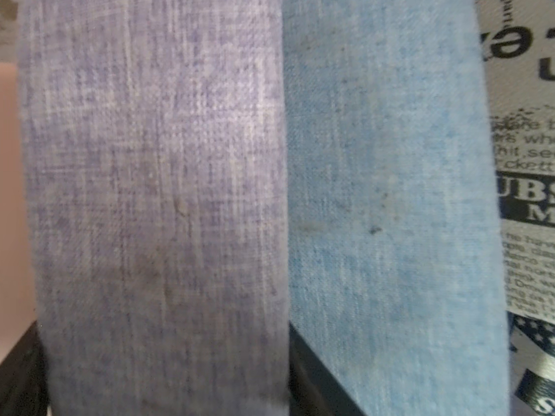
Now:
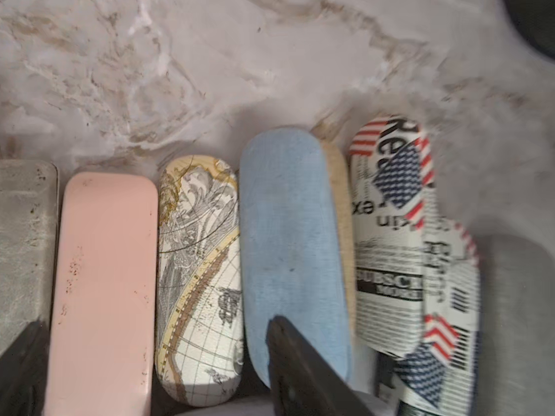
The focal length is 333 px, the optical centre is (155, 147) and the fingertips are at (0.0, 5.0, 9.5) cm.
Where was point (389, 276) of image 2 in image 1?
out of view
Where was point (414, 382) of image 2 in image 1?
out of view
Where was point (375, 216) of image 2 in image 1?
[536, 60]
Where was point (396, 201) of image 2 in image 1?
out of view
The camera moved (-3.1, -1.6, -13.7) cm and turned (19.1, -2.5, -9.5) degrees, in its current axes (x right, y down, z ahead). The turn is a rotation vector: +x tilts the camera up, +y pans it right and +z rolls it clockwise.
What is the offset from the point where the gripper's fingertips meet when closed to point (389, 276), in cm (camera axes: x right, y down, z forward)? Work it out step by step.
In image 1: out of view, so can't triangulate
Depth ~ 21.9 cm
Right of the camera ~ 15.4 cm
Down from the camera ~ 8.0 cm
From the fingertips = (right, down, depth) - fingertips = (15.4, 8.0, 21.9) - (0.0, 5.0, 9.5) = (15.4, 3.0, 12.4) cm
Is that point where the fingertips would close? no
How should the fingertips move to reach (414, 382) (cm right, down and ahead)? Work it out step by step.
In image 1: out of view, so can't triangulate
Depth ~ 22.1 cm
Right of the camera ~ 17.2 cm
Down from the camera ~ 14.6 cm
From the fingertips = (right, down, depth) - fingertips = (17.2, 14.6, 22.1) - (0.0, 5.0, 9.5) = (17.2, 9.6, 12.6) cm
Is that point where the fingertips would close? no
